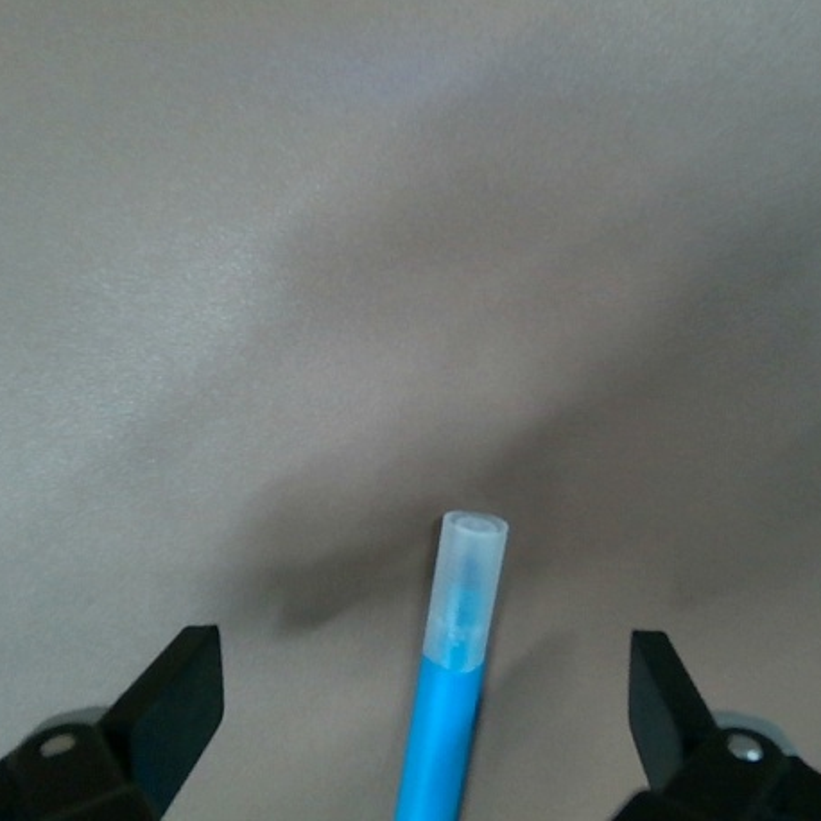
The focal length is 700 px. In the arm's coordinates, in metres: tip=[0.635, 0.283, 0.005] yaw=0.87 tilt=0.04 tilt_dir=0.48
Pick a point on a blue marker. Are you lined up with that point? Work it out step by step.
Blue marker: pixel (454, 680)
Spot straight below the gripper: (433, 639)
Offset right in the image ≈ 0.005 m
Offset up in the image ≈ -0.010 m
Image right, in the arm's axes = (cos(yaw), sin(yaw)) = (cos(0.87), sin(0.87)) = (0.645, 0.764)
Image up, in the arm's axes = (-sin(yaw), cos(yaw)) = (-0.764, 0.645)
Move = offset right × image right + offset up × image up = 0.005 × (0.645, 0.764) + (-0.010) × (-0.764, 0.645) = (0.011, -0.003) m
New position = tip + move = (0.635, 0.283) + (0.011, -0.003) = (0.646, 0.280) m
Length of the move = √(0.011² + (-0.003)²) = 0.011 m
Lined up (within 0.02 m)? 0.011 < 0.02, so yes
